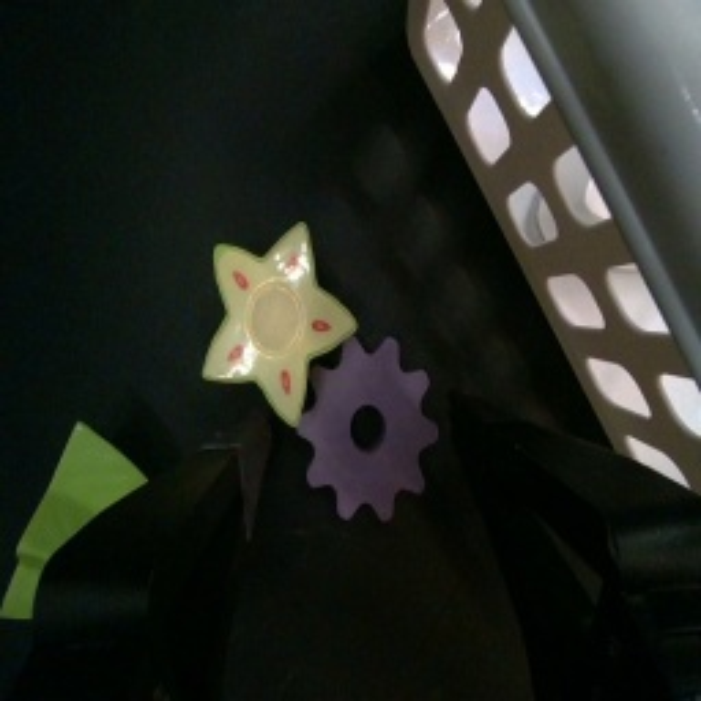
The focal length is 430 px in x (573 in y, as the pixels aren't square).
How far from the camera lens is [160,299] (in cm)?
16.2

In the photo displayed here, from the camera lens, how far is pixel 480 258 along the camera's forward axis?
0.550 ft

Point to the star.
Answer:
(269, 319)

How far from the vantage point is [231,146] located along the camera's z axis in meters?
0.165

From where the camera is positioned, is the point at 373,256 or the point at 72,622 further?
the point at 373,256

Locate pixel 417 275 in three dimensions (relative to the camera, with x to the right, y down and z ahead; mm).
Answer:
(25, -23, 166)

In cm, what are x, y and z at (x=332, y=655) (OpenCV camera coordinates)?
(-0.7, 8.6, 16.2)

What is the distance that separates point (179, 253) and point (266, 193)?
38mm

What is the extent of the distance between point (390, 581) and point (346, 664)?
29 mm

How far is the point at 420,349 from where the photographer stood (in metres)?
0.165

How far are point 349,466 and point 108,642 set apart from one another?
99 millimetres

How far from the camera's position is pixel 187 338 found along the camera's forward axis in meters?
0.162

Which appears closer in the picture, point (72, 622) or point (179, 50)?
point (72, 622)

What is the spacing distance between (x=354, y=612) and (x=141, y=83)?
173 millimetres

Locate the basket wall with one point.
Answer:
(590,247)

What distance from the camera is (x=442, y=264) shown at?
0.167m

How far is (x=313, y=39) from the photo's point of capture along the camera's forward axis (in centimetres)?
16.8

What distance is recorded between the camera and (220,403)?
16.2cm

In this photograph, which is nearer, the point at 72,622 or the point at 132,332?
the point at 72,622
